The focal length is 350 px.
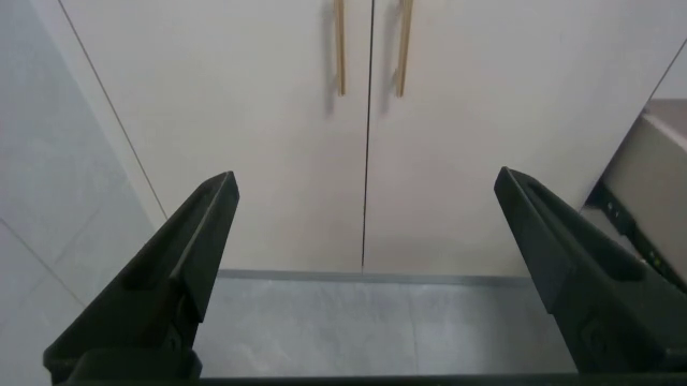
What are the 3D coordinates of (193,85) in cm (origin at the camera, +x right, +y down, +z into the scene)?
(-22.3, -17.3, 51.2)

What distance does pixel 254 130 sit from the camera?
1.838 ft

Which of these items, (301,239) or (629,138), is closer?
(629,138)

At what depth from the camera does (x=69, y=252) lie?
51.6 cm

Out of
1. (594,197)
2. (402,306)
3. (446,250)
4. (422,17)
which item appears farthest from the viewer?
(402,306)

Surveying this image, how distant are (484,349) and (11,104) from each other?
0.94 metres

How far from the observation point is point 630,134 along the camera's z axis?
1.763ft

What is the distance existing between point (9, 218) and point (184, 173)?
24.8 cm

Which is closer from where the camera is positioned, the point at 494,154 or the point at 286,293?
the point at 494,154

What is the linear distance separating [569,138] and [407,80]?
0.933 ft

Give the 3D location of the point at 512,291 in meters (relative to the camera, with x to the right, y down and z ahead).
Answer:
(0.434, 0.232, 0.878)

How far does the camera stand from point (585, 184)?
0.60 metres

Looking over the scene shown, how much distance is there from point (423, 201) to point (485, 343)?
396 millimetres

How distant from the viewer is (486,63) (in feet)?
1.56

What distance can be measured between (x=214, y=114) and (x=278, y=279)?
1.668ft

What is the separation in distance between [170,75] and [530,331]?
0.91 m

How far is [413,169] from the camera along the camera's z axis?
1.981ft

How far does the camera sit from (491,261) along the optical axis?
76.2 centimetres

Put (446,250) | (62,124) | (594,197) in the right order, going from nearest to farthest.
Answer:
(62,124), (594,197), (446,250)

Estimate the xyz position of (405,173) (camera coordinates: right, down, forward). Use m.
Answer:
(0.109, -0.048, 0.608)

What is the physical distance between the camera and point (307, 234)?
724 mm

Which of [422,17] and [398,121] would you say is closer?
[422,17]

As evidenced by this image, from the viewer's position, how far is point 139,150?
594 millimetres
